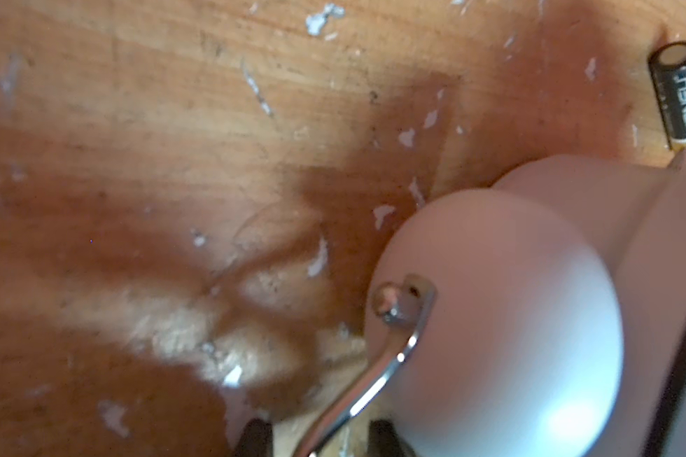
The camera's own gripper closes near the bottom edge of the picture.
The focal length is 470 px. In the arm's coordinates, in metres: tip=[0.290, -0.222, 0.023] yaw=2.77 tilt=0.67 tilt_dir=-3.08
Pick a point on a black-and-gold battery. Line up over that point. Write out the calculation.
Black-and-gold battery: at (675, 61)
Spot straight below the gripper: (301, 422)
Error right in the image ≈ 0.145 m
Error up in the image ≈ 0.073 m
Image right, in the arm's axes = (cos(yaw), sin(yaw)) = (cos(2.77), sin(2.77)) = (-0.932, 0.363)
Image up, in the arm's axes = (-sin(yaw), cos(yaw)) = (-0.363, -0.932)
Move = error right * image right + error up * image up = 0.145 * (-0.932, 0.363) + 0.073 * (-0.363, -0.932) = (-0.162, -0.015) m
New position = tip + move = (0.290, -0.222) + (-0.162, -0.015) = (0.128, -0.237) m
Distance to move = sqrt((-0.162)^2 + (-0.015)^2) = 0.163 m
Lined up before moving (within 0.02 m)? 0.163 >= 0.02, so no
